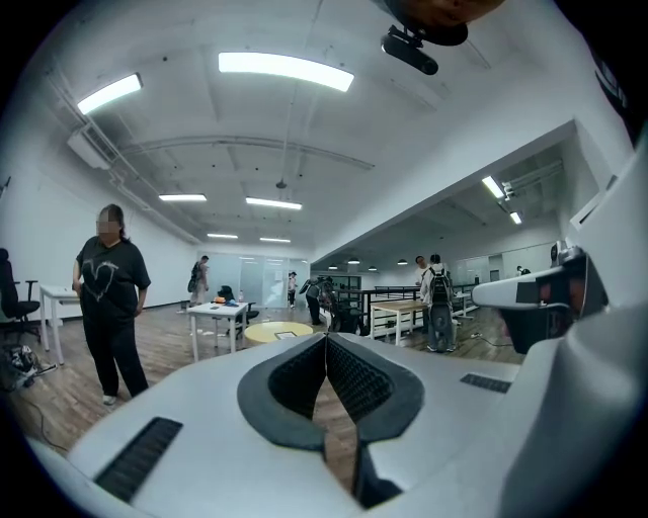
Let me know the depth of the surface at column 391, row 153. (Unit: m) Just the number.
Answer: 2.27
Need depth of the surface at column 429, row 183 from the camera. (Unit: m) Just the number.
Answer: 1.62
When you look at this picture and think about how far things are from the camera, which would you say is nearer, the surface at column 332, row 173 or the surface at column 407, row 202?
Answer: surface at column 407, row 202
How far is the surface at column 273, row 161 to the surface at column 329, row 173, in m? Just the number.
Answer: 1.31
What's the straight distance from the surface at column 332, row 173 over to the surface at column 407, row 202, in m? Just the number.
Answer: 2.12
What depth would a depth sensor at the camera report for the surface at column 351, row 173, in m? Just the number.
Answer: 3.34
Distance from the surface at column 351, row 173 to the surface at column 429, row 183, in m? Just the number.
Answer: 2.15
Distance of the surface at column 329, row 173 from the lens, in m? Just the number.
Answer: 3.39
